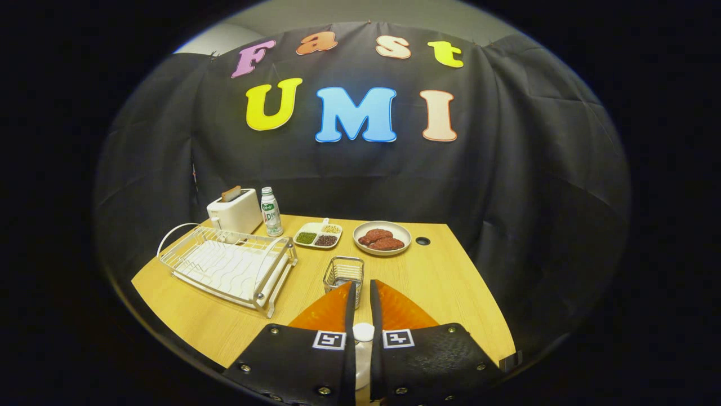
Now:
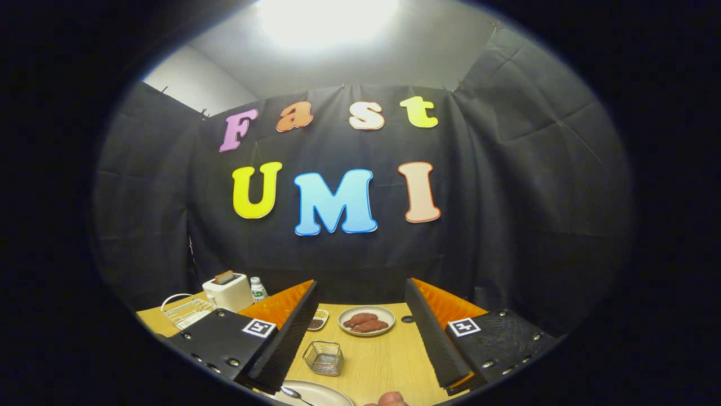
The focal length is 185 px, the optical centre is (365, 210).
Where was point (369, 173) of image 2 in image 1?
[393, 92]
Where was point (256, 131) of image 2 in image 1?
[273, 57]
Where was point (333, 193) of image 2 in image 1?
[357, 105]
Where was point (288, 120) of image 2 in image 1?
[310, 45]
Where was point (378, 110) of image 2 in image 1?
[405, 45]
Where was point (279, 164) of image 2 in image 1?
[300, 80]
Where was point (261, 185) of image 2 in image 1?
[278, 99]
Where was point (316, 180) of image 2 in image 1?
[340, 93]
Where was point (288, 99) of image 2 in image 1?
[310, 31]
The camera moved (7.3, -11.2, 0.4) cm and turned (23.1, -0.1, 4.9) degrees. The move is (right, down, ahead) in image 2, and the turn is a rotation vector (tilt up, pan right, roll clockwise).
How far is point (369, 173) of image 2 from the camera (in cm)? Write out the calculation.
In image 1: (393, 92)
Lens distortion: too large to triangulate
Depth by eye ≈ 82.9 cm
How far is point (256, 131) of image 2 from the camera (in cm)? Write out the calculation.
In image 1: (273, 57)
Lens distortion: too large to triangulate
Depth by eye ≈ 84.2 cm
